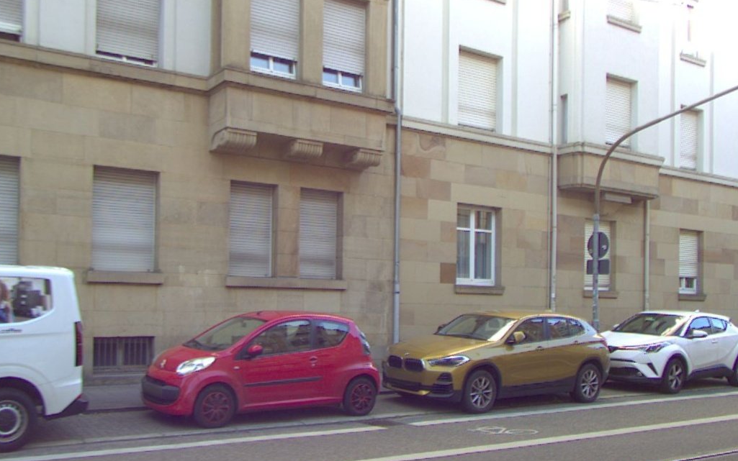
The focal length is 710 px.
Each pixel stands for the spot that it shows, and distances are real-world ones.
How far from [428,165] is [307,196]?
3.13 metres

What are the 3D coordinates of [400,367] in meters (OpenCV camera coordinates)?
(0.48, 2.09, 11.23)

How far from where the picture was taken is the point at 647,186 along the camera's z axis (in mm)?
20274

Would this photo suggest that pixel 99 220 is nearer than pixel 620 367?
Yes

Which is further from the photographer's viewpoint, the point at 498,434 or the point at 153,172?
the point at 153,172

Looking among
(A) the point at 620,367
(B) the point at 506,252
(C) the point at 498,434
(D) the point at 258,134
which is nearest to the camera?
(C) the point at 498,434

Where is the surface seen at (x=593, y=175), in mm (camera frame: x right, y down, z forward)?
(5099, -1167, 17263)

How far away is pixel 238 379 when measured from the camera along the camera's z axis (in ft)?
29.9

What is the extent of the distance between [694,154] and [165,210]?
676 inches

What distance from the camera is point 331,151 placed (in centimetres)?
1459

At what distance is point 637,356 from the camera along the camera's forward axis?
14.3 meters

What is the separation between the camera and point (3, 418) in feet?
23.0

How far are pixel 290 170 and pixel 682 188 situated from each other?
44.4 feet

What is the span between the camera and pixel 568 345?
1258 cm

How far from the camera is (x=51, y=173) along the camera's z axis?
11233mm

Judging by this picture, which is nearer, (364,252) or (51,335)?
(51,335)

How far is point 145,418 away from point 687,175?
18836 millimetres

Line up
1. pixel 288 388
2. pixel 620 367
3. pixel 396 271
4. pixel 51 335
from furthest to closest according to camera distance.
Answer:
1. pixel 396 271
2. pixel 620 367
3. pixel 288 388
4. pixel 51 335

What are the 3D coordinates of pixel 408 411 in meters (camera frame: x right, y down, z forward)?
(0.57, 2.53, 10.28)

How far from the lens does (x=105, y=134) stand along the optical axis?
1188 cm

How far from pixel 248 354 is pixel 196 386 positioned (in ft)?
2.87

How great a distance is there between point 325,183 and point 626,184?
30.1ft

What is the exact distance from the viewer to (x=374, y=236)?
1530 cm
